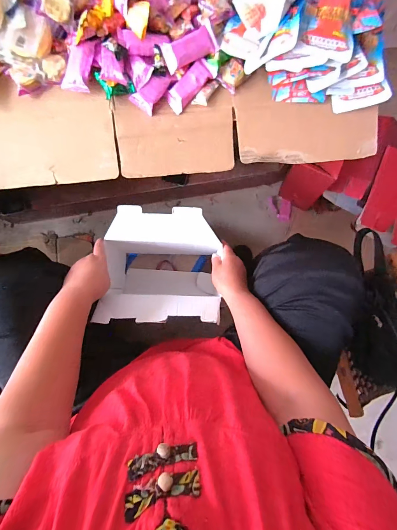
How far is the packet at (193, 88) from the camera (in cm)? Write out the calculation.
Edges: (216, 66), (173, 112)
Actual size ≈ 11.4 cm
Size in pixels = √((216 - 173)² + (112 - 66)²) = 63 px
Focal length ≈ 270 px
Depth = focal length · actual size / size in pixels = 270 · 11.4 / 63 = 48.9 cm
